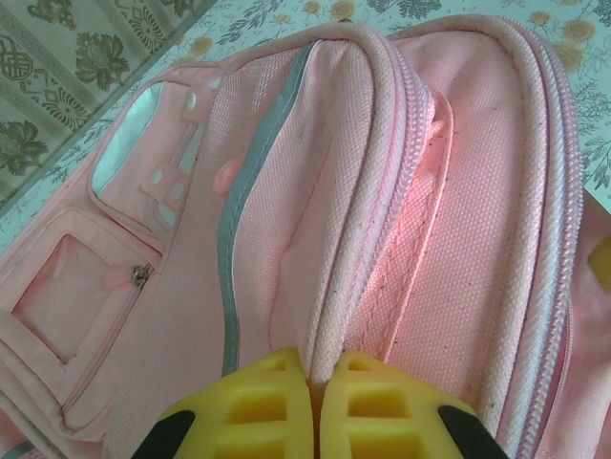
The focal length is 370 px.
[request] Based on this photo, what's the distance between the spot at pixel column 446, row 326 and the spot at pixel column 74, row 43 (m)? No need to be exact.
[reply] roughly 0.49 metres
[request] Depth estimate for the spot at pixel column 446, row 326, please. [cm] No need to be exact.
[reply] Estimated at 9 centimetres.
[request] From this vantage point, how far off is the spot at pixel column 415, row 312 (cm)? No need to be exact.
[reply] Its depth is about 9 centimetres.
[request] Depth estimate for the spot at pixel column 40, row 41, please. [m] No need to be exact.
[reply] Depth: 0.38 metres.
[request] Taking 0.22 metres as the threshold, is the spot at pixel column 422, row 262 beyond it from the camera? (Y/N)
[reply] N
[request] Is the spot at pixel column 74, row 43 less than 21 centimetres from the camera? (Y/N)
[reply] N
